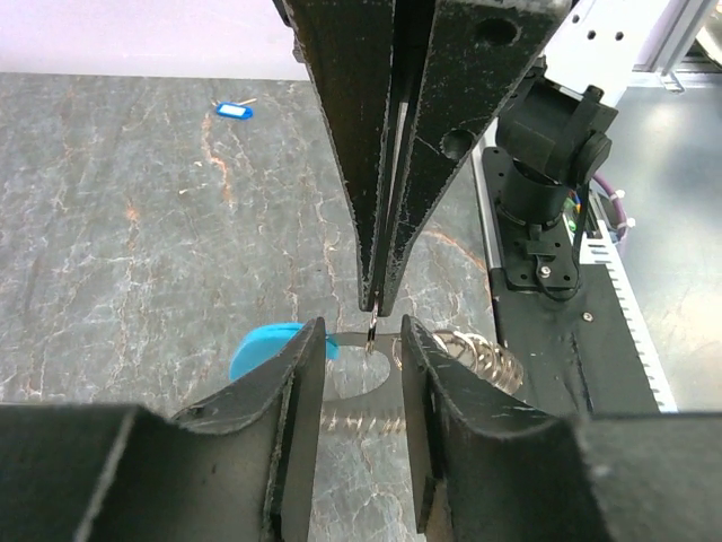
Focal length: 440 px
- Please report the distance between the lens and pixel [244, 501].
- That's 2.3 in.
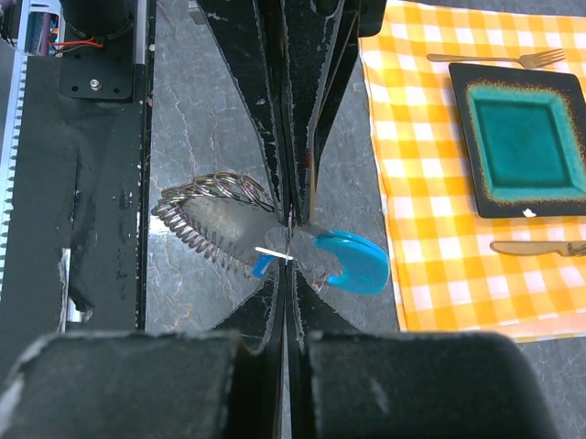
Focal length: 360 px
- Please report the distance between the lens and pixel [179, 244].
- That's 14.1 in.
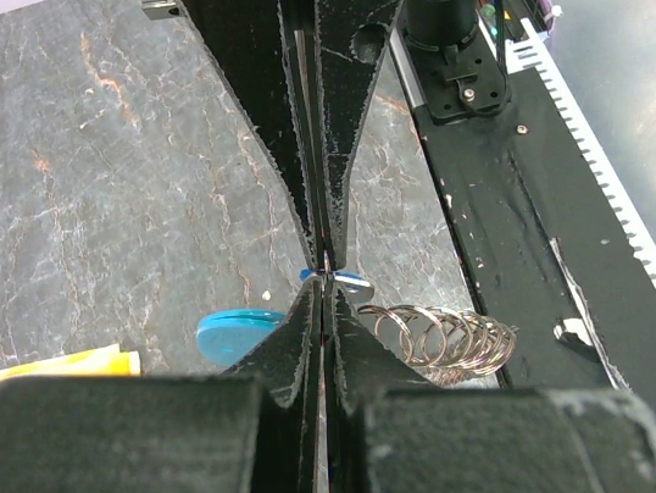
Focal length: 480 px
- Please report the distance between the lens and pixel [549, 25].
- That's 16.8 in.
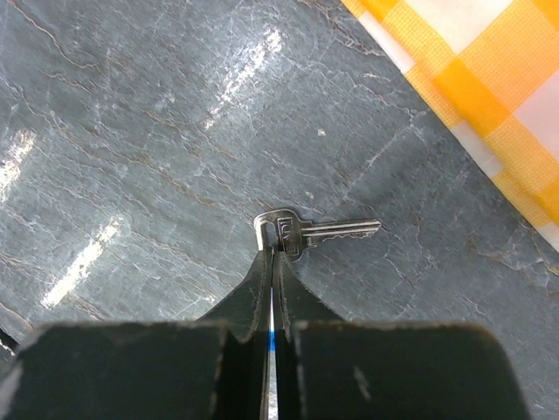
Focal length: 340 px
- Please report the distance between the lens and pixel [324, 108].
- That's 5.2 in.
